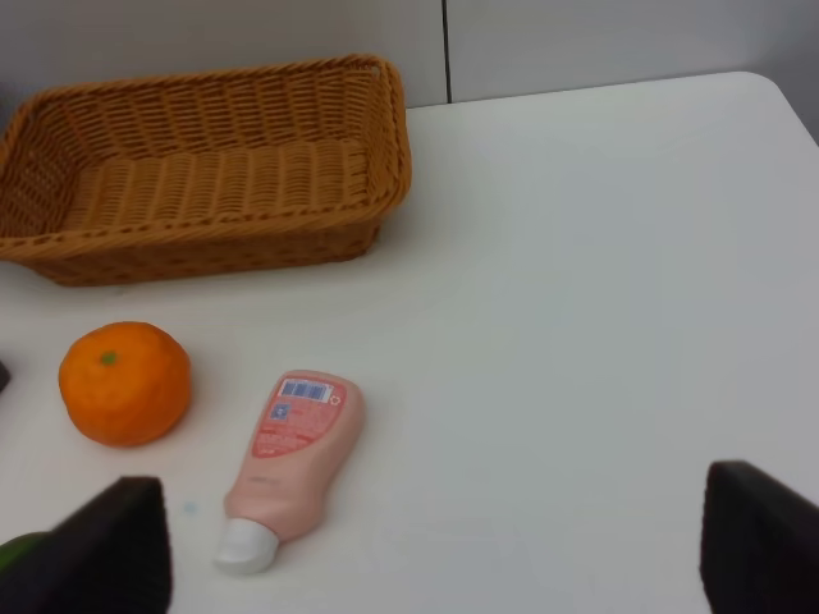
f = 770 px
<question>Ignore everything else; how wide is the tube? I need it in cm. Format: JSON</question>
<answer>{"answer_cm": 4.5}</answer>
<question>Check the length of the tube. I need it in cm. Format: JSON</question>
<answer>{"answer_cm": 10.8}</answer>
<question>What is the distance between the camera and the tube? I need it in cm. Format: JSON</question>
<answer>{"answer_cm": 38.2}</answer>
